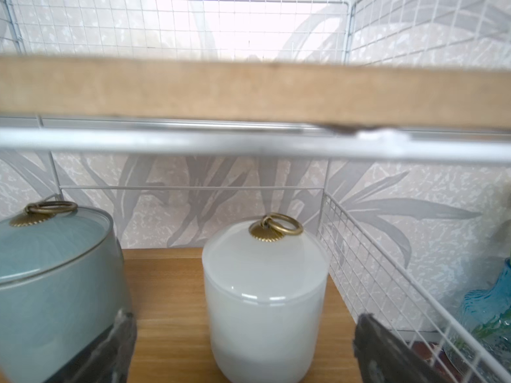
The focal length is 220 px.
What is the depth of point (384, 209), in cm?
38.6
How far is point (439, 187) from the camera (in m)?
0.367
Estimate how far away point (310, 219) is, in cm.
39.7
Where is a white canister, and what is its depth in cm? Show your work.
Location: (265, 261)
Opposite edges: (207, 308), (323, 298)
Apparent span = √((323 − 207)² + (308 − 298)²) = 116 px
Physical span ≈ 6.5 cm
Depth = focal length × physical span ÷ apparent span = 220 × 6.5 ÷ 116 = 12.3 cm
